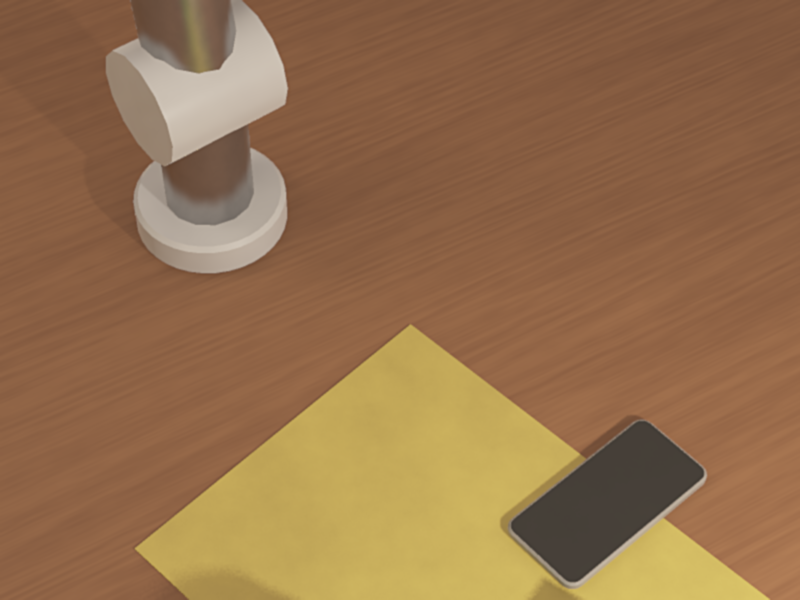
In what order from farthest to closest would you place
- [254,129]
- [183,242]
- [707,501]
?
[254,129]
[183,242]
[707,501]

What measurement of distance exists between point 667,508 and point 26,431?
52.4 cm

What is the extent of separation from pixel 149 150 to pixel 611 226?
0.423m

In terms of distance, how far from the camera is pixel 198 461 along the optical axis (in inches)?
55.20

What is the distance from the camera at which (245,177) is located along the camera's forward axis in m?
1.498

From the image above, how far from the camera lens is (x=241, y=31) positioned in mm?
1400

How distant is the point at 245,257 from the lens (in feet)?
4.983

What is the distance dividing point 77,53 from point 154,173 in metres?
0.218

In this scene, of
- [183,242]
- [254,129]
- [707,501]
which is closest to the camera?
[707,501]

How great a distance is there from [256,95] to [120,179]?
0.238m

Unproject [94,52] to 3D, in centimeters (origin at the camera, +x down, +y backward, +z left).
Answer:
(-24.3, -170.1, 30.1)

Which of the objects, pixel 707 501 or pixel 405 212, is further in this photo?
pixel 405 212

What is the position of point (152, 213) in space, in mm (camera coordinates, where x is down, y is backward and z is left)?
(-76, -1523, 218)

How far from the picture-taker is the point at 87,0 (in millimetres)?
1749

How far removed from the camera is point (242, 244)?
1505 millimetres

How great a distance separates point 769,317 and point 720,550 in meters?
0.243

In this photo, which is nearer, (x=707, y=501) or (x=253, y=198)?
(x=707, y=501)

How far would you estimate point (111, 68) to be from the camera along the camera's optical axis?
1.419m

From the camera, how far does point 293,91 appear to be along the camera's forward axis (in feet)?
5.477

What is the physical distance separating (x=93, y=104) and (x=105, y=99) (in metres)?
0.013

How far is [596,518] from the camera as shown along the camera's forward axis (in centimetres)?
136.0

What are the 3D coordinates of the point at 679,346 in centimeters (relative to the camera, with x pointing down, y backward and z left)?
(4.0, -147.9, -23.9)
